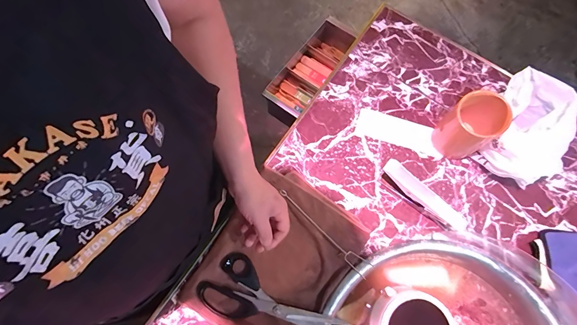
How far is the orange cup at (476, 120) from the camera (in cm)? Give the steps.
Endpoints: (501, 95), (442, 155)
Actual span: about 15.1 cm
Span in pixels = sqrt((501 - 442)^2 + (155 - 95)^2) = 84 px
Focal length: about 320 px
Distance = focal length * actual span / span in pixels = 320 * 15.1 / 84 = 57.5 cm
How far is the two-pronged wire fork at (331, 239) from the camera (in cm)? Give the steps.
Endpoints: (281, 189), (361, 261)
Actual span: about 19.2 cm
Span in pixels = sqrt((361 - 281)^2 + (261 - 189)^2) = 108 px
Distance = focal length * actual span / span in pixels = 320 * 19.2 / 108 = 56.9 cm
